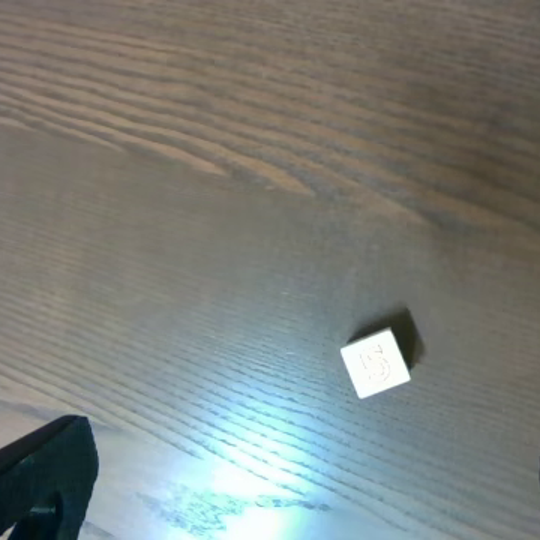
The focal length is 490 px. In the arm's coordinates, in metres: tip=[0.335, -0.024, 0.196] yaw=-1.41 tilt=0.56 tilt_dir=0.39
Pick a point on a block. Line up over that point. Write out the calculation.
Block: pixel (375, 362)
Where the gripper would land: (357, 360)
Error right in the image ~ 0.010 m
Error up in the image ~ -0.001 m
Image right, in the arm's axes = (cos(yaw), sin(yaw)) = (cos(-1.41), sin(-1.41)) = (0.160, -0.987)
Image up, in the arm's axes = (-sin(yaw), cos(yaw)) = (0.987, 0.160)
Move = error right * image right + error up * image up = 0.010 * (0.160, -0.987) + (-0.001) * (0.987, 0.160) = (0.001, -0.010) m
Goal = tip + move = (0.335, -0.024) + (0.001, -0.010) = (0.336, -0.034) m
Length of the move = sqrt(0.001**2 + (-0.010)**2) = 0.010 m
Lined up before moving (within 0.02 m)? 0.010 < 0.02, so yes
